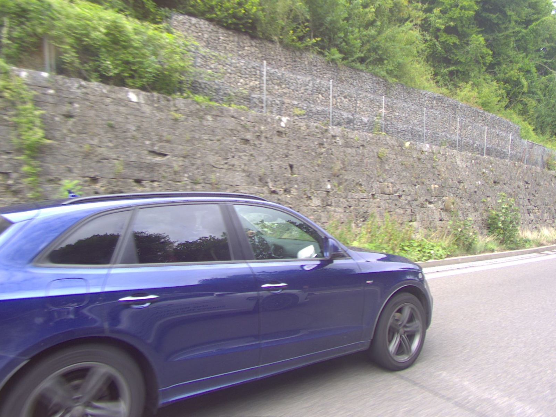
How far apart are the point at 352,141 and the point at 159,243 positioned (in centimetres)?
940

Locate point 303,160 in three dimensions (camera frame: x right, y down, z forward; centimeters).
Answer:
(69, -127, 936)

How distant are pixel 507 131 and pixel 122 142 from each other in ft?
73.7

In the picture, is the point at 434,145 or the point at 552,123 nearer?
the point at 434,145

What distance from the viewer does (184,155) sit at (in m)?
7.47

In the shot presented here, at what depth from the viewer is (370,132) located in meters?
11.5

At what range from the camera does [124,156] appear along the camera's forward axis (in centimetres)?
669

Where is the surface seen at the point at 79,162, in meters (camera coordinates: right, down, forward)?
(-3.71, -0.82, 6.22)

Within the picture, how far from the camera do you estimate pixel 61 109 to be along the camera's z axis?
619 centimetres

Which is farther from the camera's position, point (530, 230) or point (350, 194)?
point (530, 230)

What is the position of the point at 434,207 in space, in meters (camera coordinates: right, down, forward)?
(5.54, -0.02, 12.45)

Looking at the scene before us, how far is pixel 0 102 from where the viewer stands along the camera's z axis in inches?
226

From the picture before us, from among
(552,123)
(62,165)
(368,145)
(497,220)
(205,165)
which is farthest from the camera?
(552,123)

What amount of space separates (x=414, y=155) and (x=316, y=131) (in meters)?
4.60

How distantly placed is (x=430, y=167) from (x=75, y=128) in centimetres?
1145

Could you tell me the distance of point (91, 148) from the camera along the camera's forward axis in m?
6.34

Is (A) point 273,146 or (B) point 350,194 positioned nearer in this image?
(A) point 273,146

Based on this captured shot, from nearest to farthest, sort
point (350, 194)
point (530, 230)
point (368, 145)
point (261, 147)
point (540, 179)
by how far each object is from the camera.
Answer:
point (261, 147)
point (350, 194)
point (368, 145)
point (530, 230)
point (540, 179)

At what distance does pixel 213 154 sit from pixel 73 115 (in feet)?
9.35

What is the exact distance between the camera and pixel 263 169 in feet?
27.7

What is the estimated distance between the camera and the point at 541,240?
15.9m

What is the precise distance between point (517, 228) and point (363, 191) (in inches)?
396

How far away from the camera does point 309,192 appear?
9.14m
